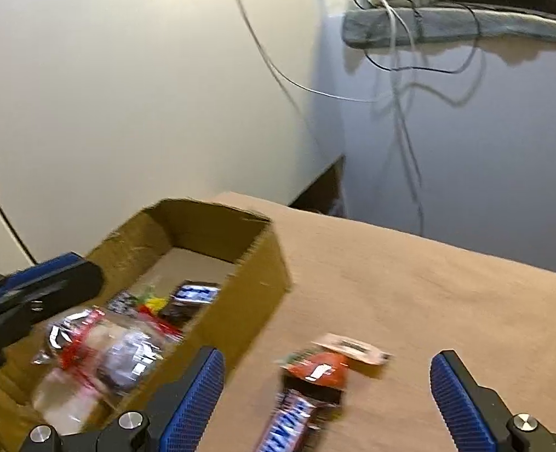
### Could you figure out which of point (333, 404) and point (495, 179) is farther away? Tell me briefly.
point (495, 179)

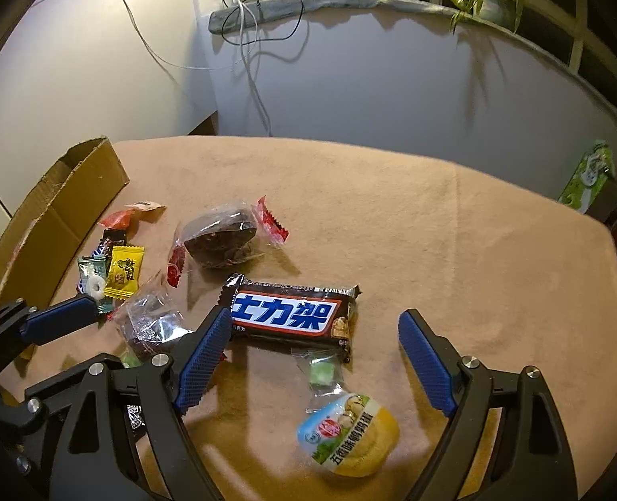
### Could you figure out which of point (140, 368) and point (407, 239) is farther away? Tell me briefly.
point (407, 239)

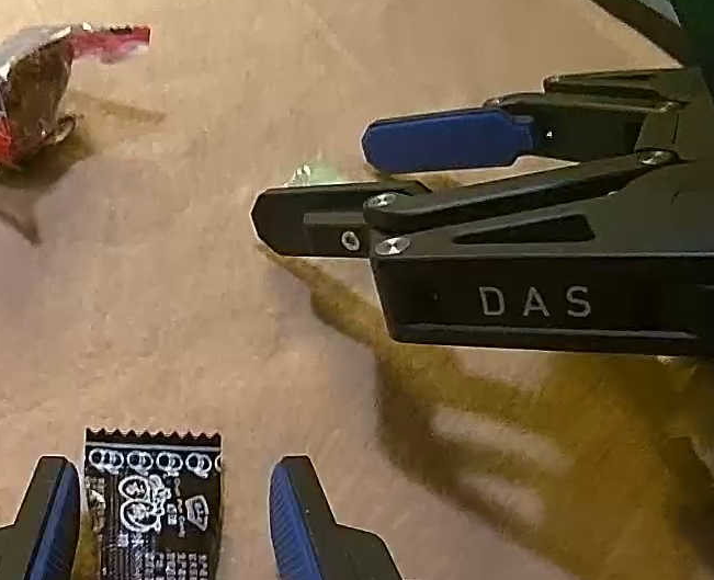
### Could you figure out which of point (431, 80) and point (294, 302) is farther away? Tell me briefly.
point (431, 80)

